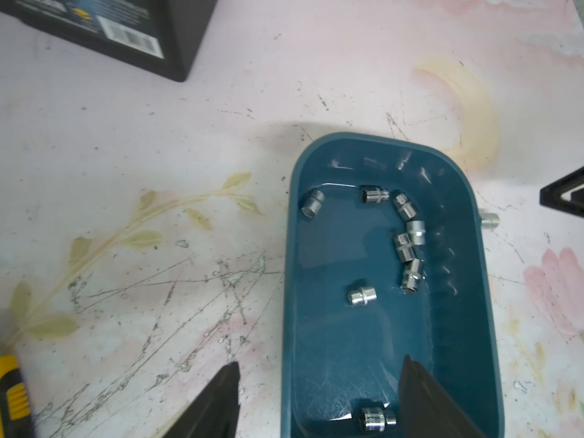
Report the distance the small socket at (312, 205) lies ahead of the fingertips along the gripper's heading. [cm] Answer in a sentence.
Along the tool axis, the small socket at (312, 205) sits beyond the tool tip by 16.4 cm.

